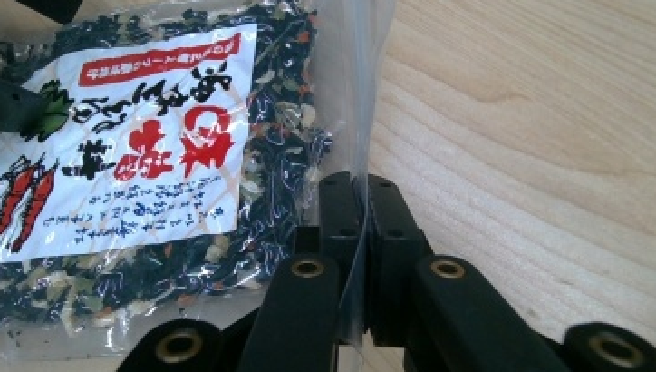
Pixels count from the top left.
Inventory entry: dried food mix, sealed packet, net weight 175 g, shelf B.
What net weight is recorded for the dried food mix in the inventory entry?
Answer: 175 g
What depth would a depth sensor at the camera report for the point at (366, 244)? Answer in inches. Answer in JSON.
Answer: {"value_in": 3.4}
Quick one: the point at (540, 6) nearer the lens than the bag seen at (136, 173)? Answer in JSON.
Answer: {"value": false}
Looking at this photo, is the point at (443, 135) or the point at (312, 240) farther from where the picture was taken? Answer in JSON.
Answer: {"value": "point at (443, 135)"}
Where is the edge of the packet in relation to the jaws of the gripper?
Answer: The edge of the packet is between the two jaws of the gripper.
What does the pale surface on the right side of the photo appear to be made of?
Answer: Wood or wood-effect laminate
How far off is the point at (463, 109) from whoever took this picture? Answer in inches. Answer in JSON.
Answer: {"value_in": 6.5}
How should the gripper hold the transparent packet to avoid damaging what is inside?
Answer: Gently, by its empty edge
